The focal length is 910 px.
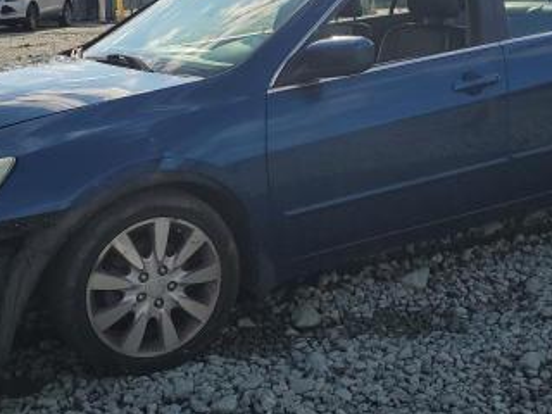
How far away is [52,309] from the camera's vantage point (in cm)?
329

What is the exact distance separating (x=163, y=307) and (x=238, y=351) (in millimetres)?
419

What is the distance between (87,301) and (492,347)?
5.26ft

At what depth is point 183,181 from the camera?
11.3ft

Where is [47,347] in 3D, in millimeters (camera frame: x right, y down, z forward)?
(-939, 576, 3747)

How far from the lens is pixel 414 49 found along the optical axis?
4172mm

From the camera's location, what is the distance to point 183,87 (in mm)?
3562

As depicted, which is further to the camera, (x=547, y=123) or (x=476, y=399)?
(x=547, y=123)

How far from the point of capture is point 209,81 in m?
3.61

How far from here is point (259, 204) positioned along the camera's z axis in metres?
3.63

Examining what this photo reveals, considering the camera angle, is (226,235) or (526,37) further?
(526,37)

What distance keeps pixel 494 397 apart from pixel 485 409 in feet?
0.32

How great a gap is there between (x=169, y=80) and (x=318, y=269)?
3.39 ft

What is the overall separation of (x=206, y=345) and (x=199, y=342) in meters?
0.05

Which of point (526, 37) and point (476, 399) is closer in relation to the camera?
point (476, 399)

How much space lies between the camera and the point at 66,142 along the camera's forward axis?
3261mm

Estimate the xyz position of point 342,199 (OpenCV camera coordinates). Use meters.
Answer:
(0.28, -0.03, 3.85)

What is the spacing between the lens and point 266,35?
382 cm

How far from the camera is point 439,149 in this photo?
13.5ft

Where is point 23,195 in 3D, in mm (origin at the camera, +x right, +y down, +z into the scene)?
(-874, -39, 3134)

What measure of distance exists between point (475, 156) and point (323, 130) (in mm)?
879
